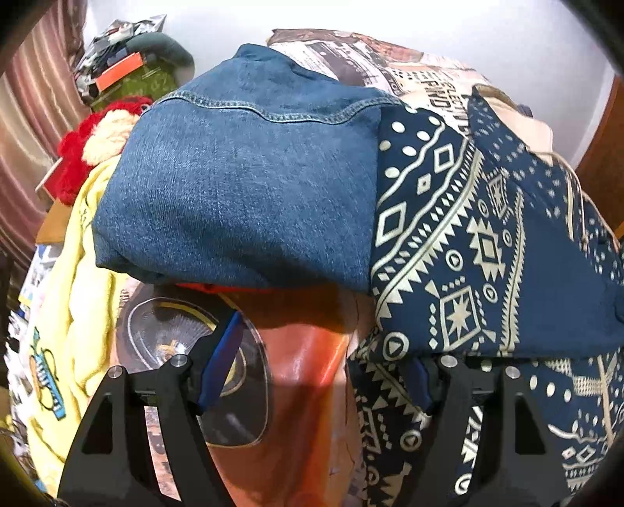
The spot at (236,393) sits 135 mm from the camera.
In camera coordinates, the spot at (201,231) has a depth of 98 mm.
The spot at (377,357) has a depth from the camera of 96 mm.
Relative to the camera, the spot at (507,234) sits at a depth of 123 mm.
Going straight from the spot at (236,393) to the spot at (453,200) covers 181 mm.
